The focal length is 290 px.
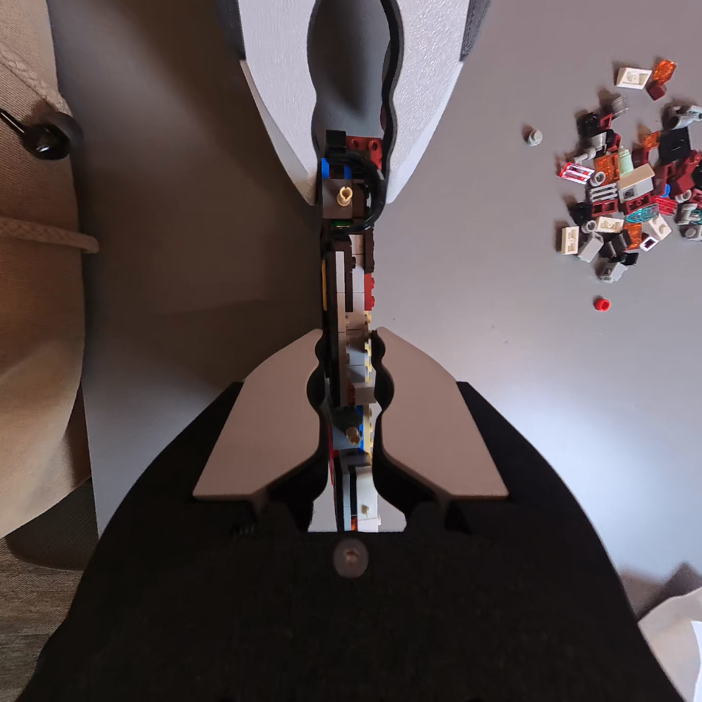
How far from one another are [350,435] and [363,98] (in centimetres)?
18.1

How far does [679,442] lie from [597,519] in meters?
0.09

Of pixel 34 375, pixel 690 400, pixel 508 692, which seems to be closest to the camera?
pixel 508 692

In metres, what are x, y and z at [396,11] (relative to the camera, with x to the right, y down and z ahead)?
(0.015, -0.109, 0.095)

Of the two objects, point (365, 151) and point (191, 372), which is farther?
point (191, 372)

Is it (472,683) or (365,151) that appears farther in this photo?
(365,151)

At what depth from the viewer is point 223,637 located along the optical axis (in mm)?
41

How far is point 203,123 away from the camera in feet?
0.52

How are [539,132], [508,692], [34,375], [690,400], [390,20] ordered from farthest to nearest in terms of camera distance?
[690,400] > [539,132] > [34,375] > [390,20] > [508,692]

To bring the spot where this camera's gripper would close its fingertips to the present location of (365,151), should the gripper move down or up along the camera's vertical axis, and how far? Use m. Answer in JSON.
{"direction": "up", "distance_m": 0.075}

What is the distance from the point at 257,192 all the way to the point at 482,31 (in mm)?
151

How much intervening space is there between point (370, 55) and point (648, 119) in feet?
0.56

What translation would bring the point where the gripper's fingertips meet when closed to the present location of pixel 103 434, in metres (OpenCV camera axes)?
(-0.156, 0.061, 0.042)

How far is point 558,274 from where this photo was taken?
0.19 meters

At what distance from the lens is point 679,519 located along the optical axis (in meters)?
0.24

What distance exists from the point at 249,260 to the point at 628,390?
0.902 feet

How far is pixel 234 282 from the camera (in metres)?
0.18

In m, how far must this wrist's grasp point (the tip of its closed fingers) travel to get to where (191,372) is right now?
0.11

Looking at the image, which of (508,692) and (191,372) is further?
(191,372)

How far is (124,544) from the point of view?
55 millimetres

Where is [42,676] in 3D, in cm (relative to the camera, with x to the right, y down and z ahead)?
(-4.3, 4.5, 4.1)

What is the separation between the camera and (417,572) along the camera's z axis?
48 millimetres

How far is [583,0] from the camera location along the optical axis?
0.16m

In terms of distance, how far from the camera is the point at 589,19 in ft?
0.54

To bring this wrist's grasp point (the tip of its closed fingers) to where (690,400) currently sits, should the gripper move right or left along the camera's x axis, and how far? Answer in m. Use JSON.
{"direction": "right", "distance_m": 0.251}

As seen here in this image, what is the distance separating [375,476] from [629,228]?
0.23 m

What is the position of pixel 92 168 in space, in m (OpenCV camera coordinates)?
(-0.139, -0.098, 0.159)
